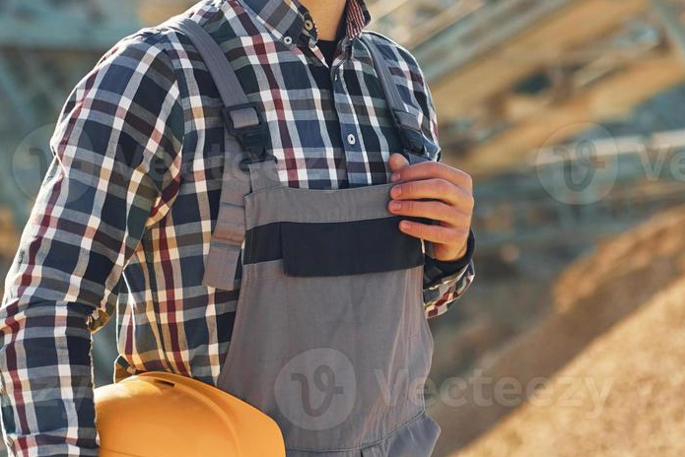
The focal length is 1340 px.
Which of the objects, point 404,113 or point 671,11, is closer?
point 404,113

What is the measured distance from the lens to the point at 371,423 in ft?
7.94

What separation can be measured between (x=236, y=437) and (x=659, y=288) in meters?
10.8

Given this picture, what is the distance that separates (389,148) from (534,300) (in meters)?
14.8

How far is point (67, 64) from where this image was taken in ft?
61.9

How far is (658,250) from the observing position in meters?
13.4

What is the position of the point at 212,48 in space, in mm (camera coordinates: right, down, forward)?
(-233, -323, 2407)

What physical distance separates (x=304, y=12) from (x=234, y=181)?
0.40m

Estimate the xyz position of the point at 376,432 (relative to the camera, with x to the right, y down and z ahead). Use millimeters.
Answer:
(61, 371, 2443)

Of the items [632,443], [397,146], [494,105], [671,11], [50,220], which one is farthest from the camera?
[494,105]

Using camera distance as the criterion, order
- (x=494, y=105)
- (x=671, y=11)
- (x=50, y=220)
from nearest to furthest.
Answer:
(x=50, y=220), (x=671, y=11), (x=494, y=105)

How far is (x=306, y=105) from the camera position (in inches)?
98.1

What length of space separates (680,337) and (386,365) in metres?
8.45

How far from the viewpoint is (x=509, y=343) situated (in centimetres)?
1435

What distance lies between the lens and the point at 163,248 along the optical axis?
2.38 metres

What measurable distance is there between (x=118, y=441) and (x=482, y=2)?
46.5 feet

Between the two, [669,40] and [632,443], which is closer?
[632,443]

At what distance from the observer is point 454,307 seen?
19.1 metres

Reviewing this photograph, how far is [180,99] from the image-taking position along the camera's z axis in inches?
92.1

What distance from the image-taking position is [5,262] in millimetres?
18779

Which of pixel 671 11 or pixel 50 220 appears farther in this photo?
pixel 671 11

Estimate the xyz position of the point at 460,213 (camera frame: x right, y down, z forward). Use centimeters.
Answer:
(22, -3, 254)

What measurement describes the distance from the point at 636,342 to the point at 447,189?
8.73 meters
